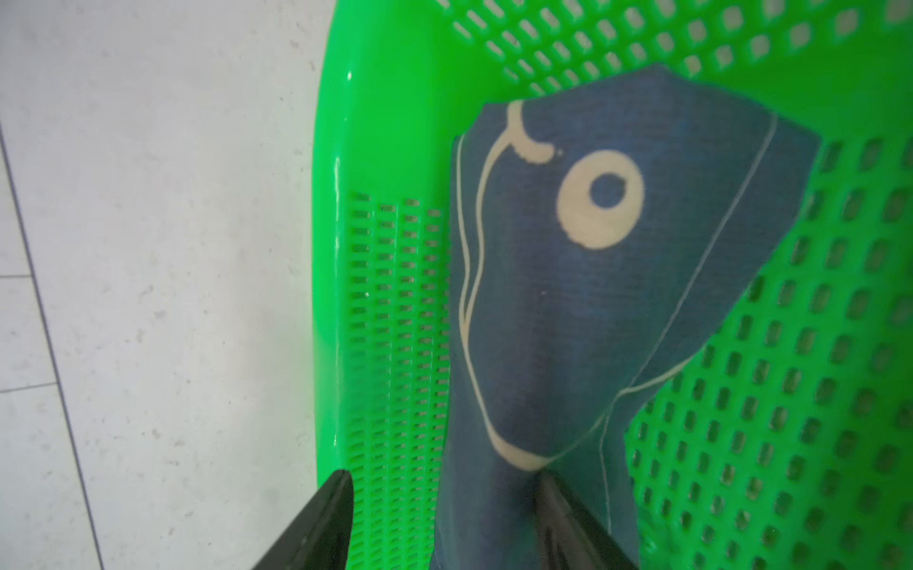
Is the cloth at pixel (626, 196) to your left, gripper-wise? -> no
